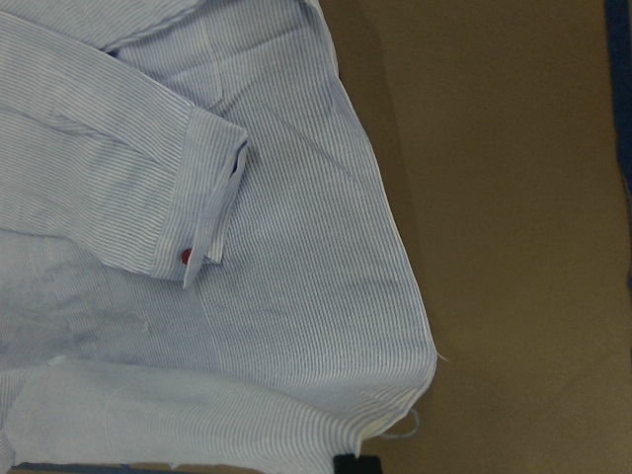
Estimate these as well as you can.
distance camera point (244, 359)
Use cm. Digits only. 32.0
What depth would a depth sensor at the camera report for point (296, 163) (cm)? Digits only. 27.8
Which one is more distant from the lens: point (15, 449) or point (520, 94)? point (15, 449)
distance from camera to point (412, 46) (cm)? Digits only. 24.2
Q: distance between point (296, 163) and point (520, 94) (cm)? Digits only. 12.8
